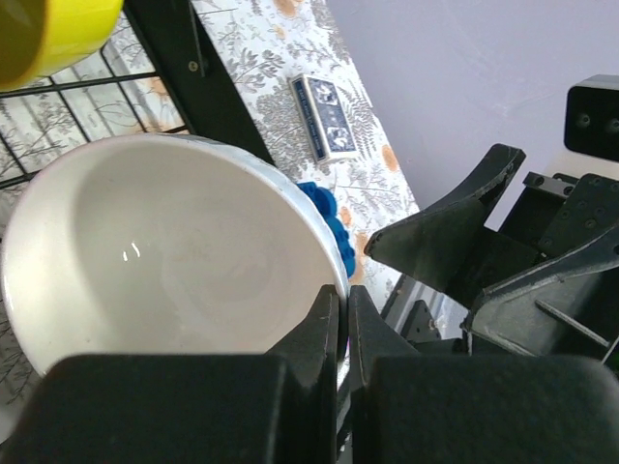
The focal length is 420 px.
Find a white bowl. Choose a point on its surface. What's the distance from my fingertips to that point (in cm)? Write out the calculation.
Where the fingertips would meet: pixel (347, 289), depth ≈ 14.9 cm
White bowl: pixel (170, 255), depth ≈ 18.6 cm
Ahead = object depth − fingertip depth = 18.6 − 14.9 = 3.7 cm
Right of the fingertips ≈ -8.0 cm
Down from the fingertips ≈ -1.0 cm
Total distance = √(ahead² + right² + down²) = √(3.7² + (-8.0)² + (-1.0)²) = 8.9 cm
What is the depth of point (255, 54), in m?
0.390
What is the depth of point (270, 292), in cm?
18.6
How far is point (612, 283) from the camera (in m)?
0.189
